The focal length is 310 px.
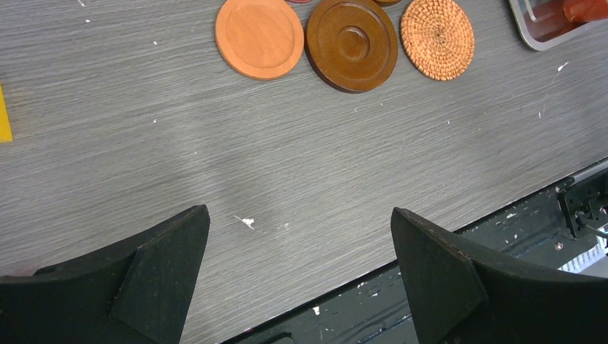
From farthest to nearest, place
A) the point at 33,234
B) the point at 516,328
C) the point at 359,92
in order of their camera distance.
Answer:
the point at 359,92 > the point at 33,234 > the point at 516,328

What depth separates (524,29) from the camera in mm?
419

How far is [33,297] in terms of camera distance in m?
0.053

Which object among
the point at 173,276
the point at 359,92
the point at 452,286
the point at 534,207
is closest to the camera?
the point at 452,286

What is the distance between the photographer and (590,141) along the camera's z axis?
466 millimetres

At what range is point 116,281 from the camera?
7.5 cm

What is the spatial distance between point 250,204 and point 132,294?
22.8cm

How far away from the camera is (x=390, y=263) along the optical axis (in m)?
0.356

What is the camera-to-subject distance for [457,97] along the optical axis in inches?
15.47

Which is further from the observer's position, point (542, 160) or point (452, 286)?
point (542, 160)

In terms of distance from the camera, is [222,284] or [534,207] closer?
[222,284]

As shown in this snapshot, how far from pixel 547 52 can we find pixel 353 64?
31.8cm

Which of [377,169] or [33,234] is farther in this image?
[377,169]

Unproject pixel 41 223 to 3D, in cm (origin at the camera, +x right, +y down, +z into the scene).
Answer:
(-21.7, 4.3, 25.8)

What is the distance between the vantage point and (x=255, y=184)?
1.026 ft

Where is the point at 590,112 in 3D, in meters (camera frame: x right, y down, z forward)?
(0.434, -0.090, 0.469)

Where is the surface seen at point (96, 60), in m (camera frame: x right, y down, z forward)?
(-0.183, -0.099, 0.275)

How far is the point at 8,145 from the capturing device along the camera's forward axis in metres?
0.253

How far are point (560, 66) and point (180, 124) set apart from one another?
0.526 metres

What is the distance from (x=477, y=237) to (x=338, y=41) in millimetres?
294

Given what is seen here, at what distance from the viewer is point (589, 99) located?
1.539 feet

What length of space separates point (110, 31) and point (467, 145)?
0.408 metres
